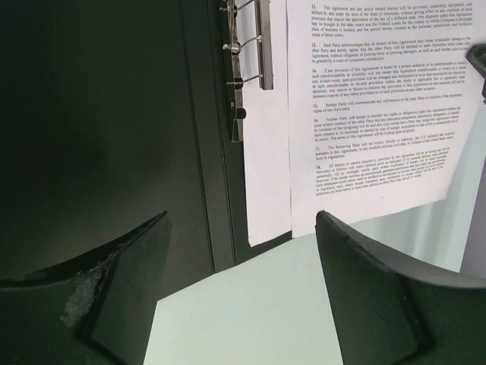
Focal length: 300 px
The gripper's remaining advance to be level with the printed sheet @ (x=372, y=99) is 16.2 centimetres.
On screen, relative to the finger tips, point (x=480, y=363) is lower.
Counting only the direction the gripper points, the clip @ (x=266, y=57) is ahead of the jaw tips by 12.2 centimetres.
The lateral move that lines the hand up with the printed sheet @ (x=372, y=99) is 12.5 centimetres right.
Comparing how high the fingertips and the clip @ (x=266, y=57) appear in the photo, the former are lower.
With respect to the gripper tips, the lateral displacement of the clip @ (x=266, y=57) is 1.7 centimetres right.
